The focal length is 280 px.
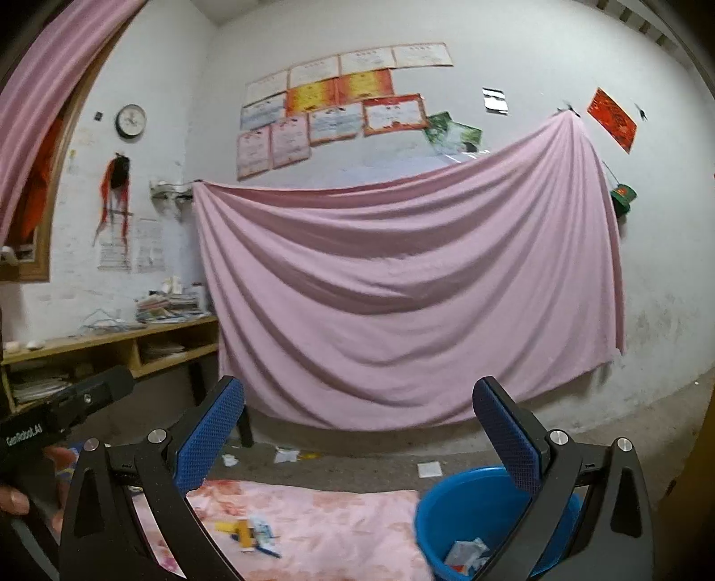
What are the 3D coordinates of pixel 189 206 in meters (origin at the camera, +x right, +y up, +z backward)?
(-0.922, 0.510, -1.276)

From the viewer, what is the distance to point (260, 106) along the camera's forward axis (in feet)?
3.767

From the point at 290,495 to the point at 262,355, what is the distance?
774 mm

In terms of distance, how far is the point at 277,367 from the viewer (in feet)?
3.424

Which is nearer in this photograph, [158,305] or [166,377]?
[158,305]

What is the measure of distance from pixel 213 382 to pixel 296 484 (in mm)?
708

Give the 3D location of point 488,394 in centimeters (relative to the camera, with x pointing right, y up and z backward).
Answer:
(5.1, -3.7, -9.2)

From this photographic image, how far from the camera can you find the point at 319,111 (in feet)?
3.536

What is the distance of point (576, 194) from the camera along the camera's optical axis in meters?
0.786

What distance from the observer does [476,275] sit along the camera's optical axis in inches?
36.76

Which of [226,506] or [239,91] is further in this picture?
[239,91]

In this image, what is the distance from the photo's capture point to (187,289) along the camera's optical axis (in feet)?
3.707

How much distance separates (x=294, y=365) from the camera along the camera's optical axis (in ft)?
3.427

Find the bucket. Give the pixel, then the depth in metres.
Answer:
(464, 513), 0.358 metres

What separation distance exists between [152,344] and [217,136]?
3.773ft

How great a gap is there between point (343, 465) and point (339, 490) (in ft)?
0.541

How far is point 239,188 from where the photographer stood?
1.092 meters
